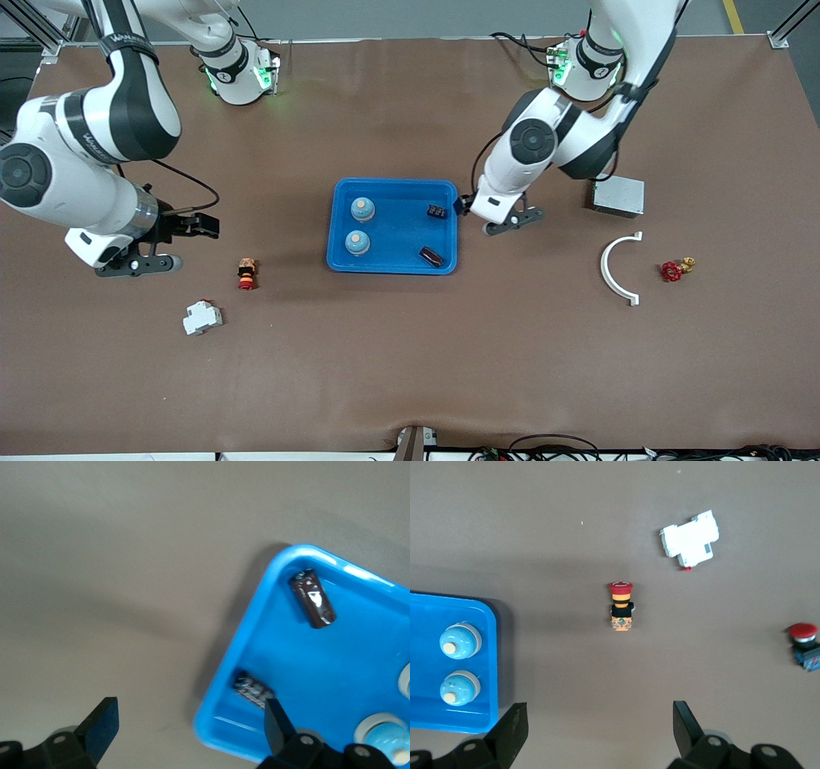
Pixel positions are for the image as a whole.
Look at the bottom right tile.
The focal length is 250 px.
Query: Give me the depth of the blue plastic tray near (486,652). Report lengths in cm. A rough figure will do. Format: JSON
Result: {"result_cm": 45}
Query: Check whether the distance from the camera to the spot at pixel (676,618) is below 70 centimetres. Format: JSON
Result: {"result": true}
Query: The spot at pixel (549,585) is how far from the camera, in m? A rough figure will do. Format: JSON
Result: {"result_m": 0.42}
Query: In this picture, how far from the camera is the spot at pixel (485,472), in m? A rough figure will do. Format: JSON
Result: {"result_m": 0.38}
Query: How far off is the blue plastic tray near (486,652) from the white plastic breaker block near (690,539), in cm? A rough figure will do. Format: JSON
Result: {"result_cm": 40}
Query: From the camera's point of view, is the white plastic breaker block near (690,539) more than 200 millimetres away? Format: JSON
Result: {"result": true}
